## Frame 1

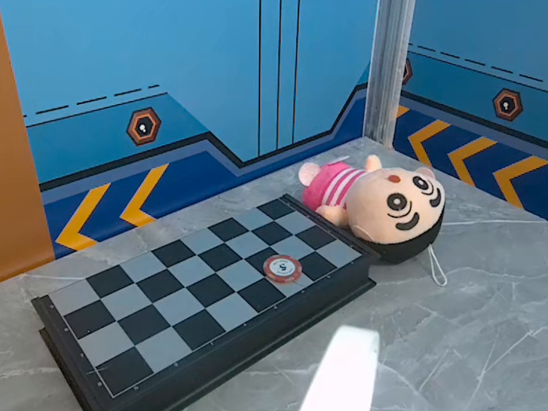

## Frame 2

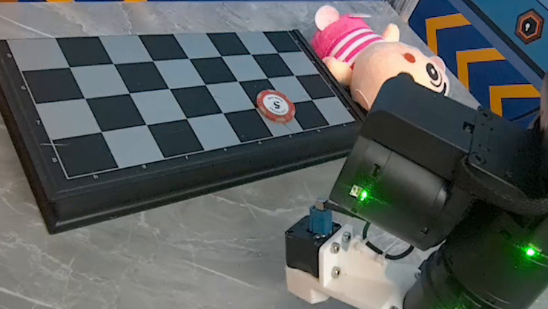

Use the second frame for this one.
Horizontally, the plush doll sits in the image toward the right.
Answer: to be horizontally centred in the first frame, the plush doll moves left.
